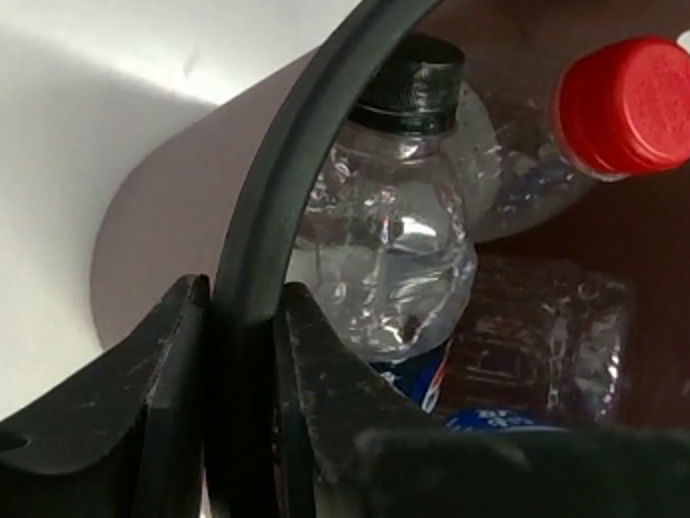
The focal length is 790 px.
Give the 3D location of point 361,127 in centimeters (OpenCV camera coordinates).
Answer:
(0.3, -3.0, 17.8)

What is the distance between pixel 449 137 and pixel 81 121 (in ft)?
0.69

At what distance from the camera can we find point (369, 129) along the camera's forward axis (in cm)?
17.8

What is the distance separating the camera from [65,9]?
1.089 feet

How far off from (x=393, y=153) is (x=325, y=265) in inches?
1.19

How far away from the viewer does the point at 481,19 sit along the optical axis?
0.617 feet

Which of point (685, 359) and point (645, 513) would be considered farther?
point (685, 359)

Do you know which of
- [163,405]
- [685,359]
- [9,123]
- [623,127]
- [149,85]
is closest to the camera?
[163,405]

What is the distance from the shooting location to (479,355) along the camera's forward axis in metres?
0.23

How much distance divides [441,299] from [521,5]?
0.07m

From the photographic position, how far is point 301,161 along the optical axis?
127 mm

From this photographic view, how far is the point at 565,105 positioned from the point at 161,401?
0.448ft

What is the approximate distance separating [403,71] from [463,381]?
0.309 feet

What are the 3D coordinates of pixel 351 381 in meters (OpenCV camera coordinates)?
(0.001, 0.015, 0.096)

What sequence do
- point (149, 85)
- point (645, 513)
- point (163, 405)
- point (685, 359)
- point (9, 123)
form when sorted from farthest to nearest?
point (149, 85) → point (9, 123) → point (685, 359) → point (163, 405) → point (645, 513)

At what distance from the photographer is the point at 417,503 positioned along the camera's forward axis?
1.29 inches

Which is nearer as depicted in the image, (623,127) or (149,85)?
(623,127)

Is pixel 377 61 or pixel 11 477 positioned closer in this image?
pixel 11 477

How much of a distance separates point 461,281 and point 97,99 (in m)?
0.22

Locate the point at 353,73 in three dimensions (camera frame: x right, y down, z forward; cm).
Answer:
(0.1, -3.1, 13.1)

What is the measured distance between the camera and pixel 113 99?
1.136 ft

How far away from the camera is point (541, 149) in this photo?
205 mm

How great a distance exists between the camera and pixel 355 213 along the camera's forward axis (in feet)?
0.59
